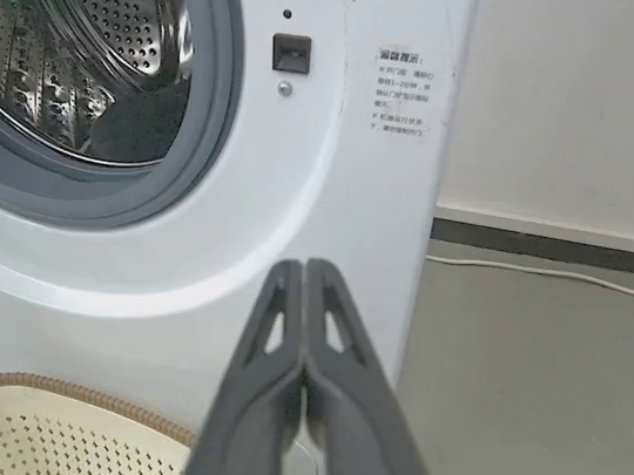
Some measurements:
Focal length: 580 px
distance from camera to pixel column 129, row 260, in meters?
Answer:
roughly 0.47 m
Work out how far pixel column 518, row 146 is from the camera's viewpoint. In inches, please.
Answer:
roughly 35 in
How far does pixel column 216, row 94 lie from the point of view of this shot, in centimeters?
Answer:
roughly 36 cm
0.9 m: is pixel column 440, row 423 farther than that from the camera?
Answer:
nope
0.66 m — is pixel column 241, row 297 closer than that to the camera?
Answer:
yep
